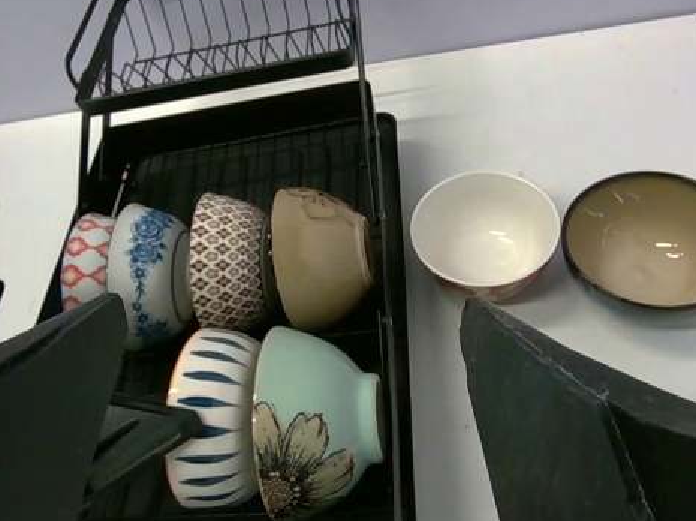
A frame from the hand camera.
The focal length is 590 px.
Question: Could you tell me the width of the pale green bowl seen at (316, 416)?
Answer: Around 7.5 centimetres across.

Question: How far apart are the pale green bowl seen at (316, 416) and the blue-striped bowl seen at (210, 469) in real space, point to point?
Answer: I get 7.4 centimetres.

Question: How far into the scene is the blue-striped bowl seen at (210, 469), counting from the camera?
Answer: The camera is 34.3 centimetres from the blue-striped bowl seen at (210, 469).

